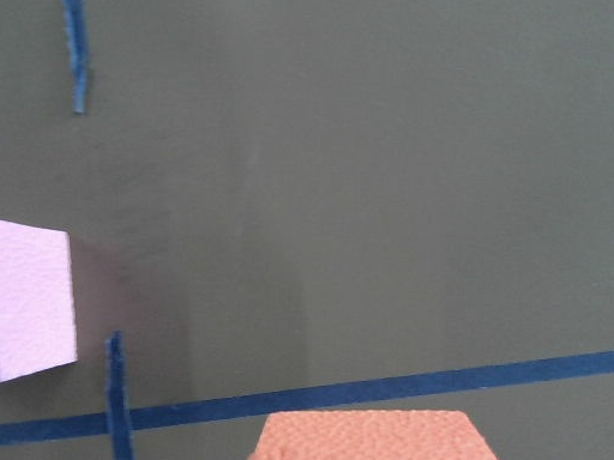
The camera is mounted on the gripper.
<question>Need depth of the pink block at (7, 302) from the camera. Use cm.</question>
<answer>21.2 centimeters</answer>
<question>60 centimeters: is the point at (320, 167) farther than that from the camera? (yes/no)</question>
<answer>no</answer>
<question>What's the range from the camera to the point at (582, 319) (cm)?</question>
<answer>25.1 centimeters</answer>
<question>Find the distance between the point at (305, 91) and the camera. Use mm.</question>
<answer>268 millimeters</answer>
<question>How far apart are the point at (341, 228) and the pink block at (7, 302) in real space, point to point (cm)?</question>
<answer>14.0 centimeters</answer>
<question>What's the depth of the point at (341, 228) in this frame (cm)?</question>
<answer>26.0 centimeters</answer>
